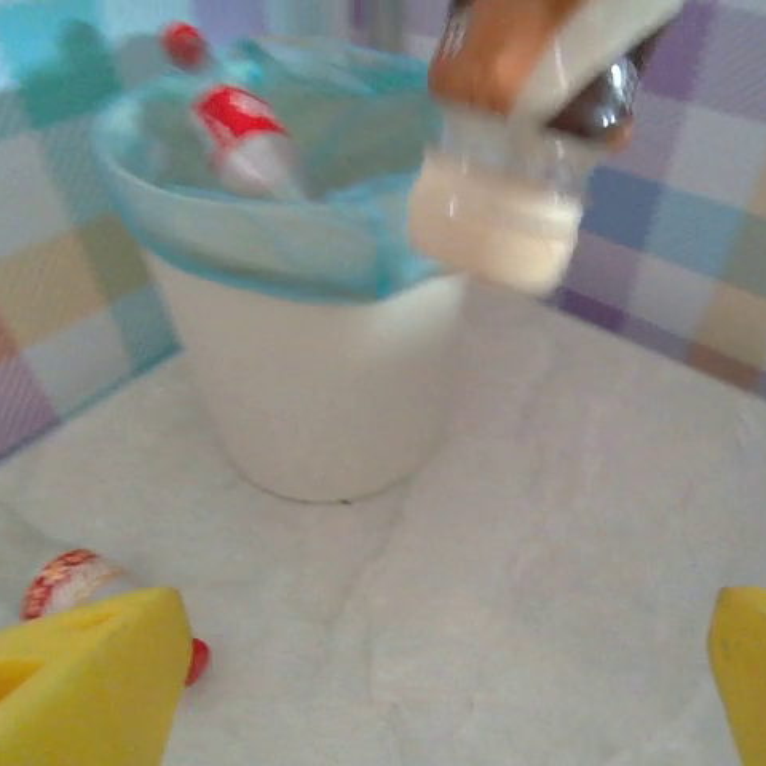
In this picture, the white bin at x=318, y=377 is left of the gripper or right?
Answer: Left.
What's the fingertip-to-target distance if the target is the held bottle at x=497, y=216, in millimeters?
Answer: 69 mm.
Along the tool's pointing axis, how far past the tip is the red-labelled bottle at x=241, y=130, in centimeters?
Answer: 39.6 cm.
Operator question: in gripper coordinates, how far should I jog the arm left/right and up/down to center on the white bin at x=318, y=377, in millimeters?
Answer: Left: 88 mm / down: 115 mm.
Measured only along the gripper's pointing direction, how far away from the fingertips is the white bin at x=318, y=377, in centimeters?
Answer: 32.7 cm.
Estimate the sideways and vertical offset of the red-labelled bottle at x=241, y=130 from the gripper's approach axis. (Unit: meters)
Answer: Left: 0.139 m / up: 0.042 m.
